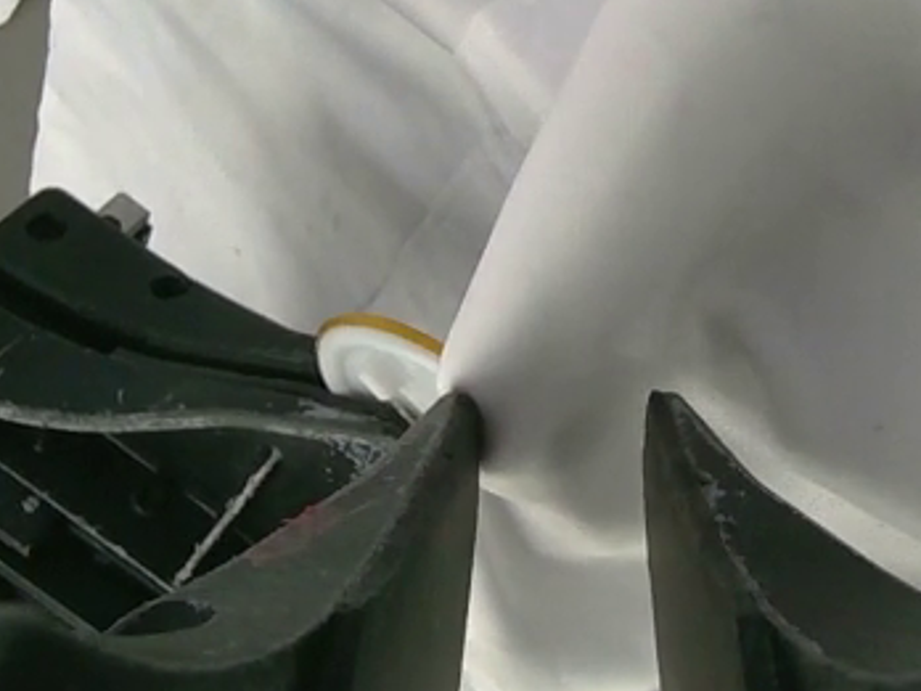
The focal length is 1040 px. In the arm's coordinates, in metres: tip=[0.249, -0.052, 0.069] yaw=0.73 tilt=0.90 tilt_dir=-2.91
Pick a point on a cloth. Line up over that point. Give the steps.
Cloth: pixel (901, 43)
Where the gripper would land: (600, 378)
Error right in the image ≈ 0.013 m
Error up in the image ≈ 0.045 m
Image right, in the arm's axes = (cos(yaw), sin(yaw)) = (cos(0.73), sin(0.73)) = (0.745, 0.667)
Image up, in the arm's axes = (-sin(yaw), cos(yaw)) = (-0.667, 0.745)
Move = error right × image right + error up × image up = 0.013 × (0.745, 0.667) + 0.045 × (-0.667, 0.745) = (-0.020, 0.042) m
Target = tip + move = (0.249, -0.052) + (-0.020, 0.042) = (0.229, -0.010) m
Length of the move = √((-0.020)² + 0.042²) = 0.047 m
Already lined up (within 0.02 m)? 0.047 ≥ 0.02, so no
